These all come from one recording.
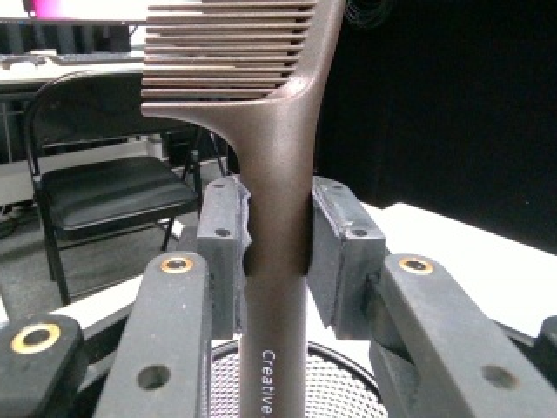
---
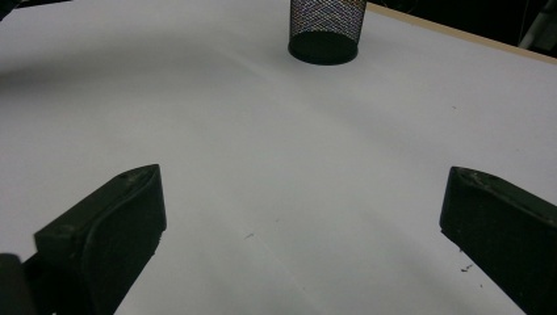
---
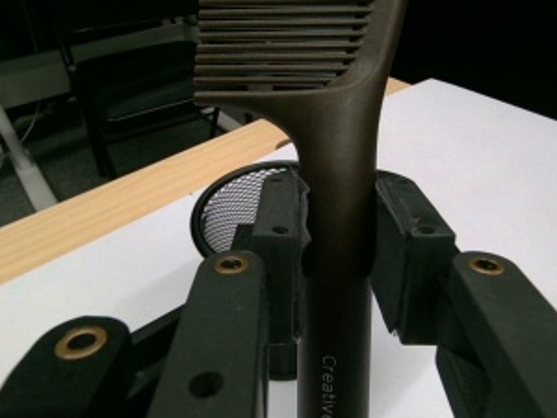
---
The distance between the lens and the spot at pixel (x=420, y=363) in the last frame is 9.6 inches.
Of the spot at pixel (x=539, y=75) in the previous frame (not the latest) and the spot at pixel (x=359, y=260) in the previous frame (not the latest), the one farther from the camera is the spot at pixel (x=539, y=75) in the previous frame (not the latest).
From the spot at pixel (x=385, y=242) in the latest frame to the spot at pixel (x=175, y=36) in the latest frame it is 61.0 inches.
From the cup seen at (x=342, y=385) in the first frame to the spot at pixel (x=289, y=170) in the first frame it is 4.0 inches.
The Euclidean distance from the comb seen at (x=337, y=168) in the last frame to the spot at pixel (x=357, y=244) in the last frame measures 0.8 inches.
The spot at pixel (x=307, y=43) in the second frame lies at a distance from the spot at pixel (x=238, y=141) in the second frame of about 6.0 inches.
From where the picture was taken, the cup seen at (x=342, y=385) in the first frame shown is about 6.0 inches away.
